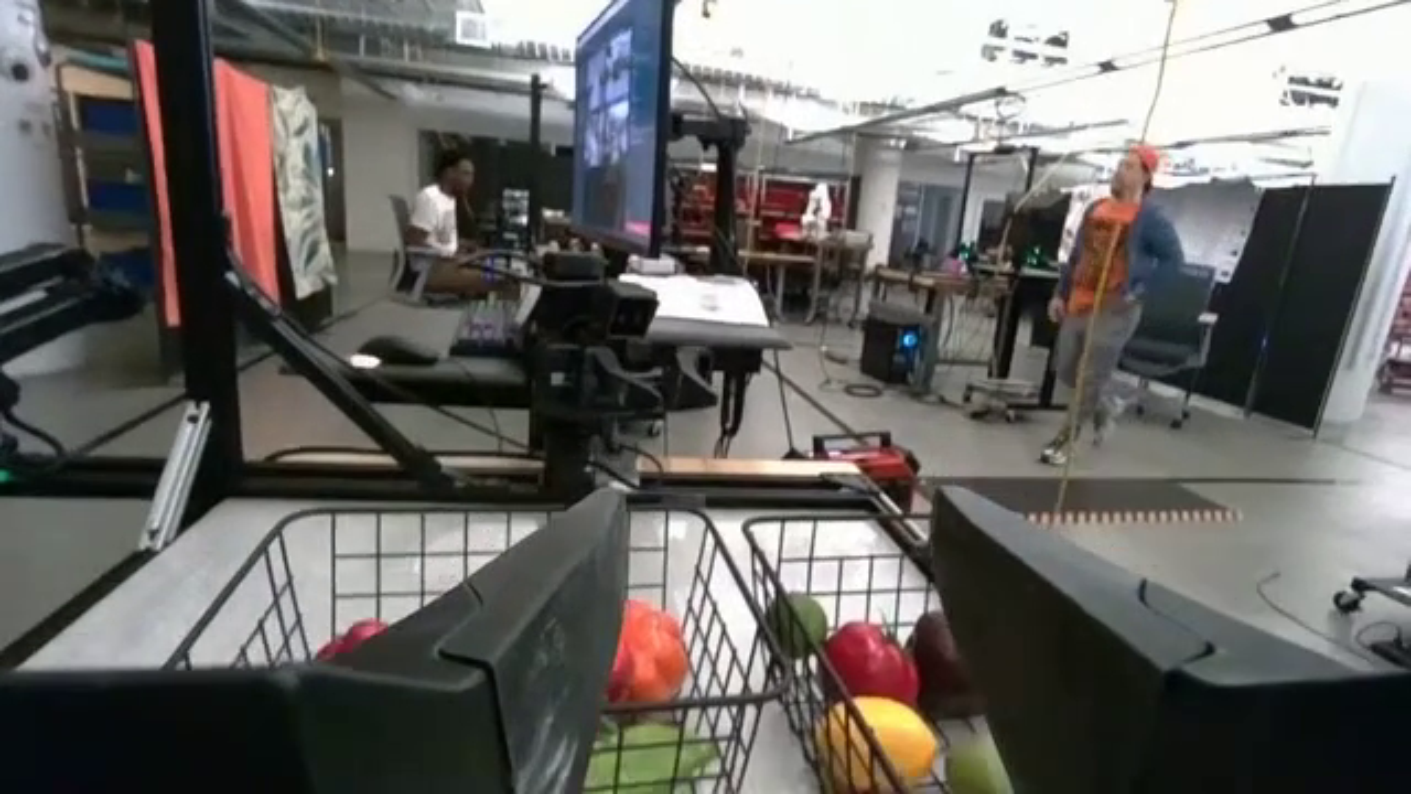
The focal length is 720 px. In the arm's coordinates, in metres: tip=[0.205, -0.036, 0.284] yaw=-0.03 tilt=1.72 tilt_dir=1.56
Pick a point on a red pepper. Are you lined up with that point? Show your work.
Red pepper: pixel (869, 660)
Spot straight below the gripper: below the image
Error right in the image ≈ 0.115 m
Error up in the image ≈ 0.335 m
Image right, in the arm's axes = (cos(yaw), sin(yaw)) = (cos(-0.03), sin(-0.03)) = (1.000, -0.030)
Image up, in the arm's axes = (-sin(yaw), cos(yaw)) = (0.030, 1.000)
Move = error right · image right + error up · image up = 0.115 · (1.000, -0.030) + 0.335 · (0.030, 1.000) = (0.125, 0.332) m
New position = tip + move = (0.205, -0.036) + (0.125, 0.332) = (0.330, 0.296) m
Distance to move = √(0.125² + 0.332²) = 0.355 m
Lined up (within 0.02 m)? 0.355 ≥ 0.02, so no
